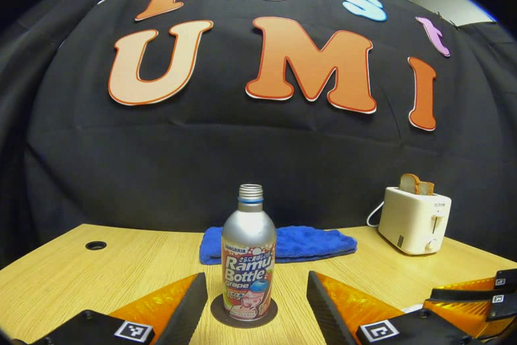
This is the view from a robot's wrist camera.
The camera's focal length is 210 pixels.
The bottle wider than 5 inches? Format: JSON Answer: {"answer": false}
the move from the blue cloth @ (307, 244) to the bottle @ (248, 235) in camera left/right, up/down, forward/back? Measure in inches. Count right and down and forward as positive. Format: JSON Answer: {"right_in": -4.8, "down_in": -3.4, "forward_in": -9.1}
which direction does the dark round coaster @ (218, 310) need to be dragged to reach the blue cloth @ (307, 244), right or left? Format: JSON Answer: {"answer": "right"}
Thinking about the dark round coaster @ (218, 310), would the blue cloth @ (307, 244) need to go farther away from the camera or closer to the camera to end up in the same spot? Format: JSON Answer: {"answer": "closer"}
